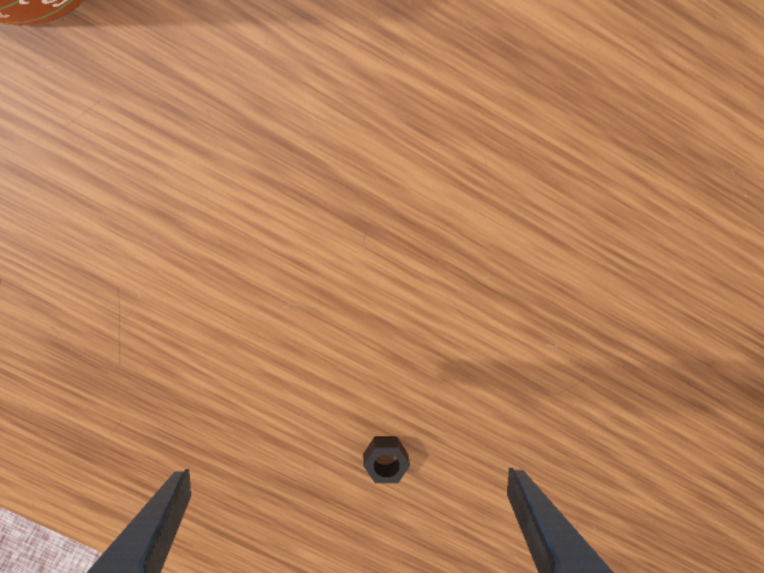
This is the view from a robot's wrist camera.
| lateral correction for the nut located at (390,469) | Right. |
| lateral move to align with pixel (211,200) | Left: 51 millimeters. |
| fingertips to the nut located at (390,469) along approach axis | 72 millimeters. |
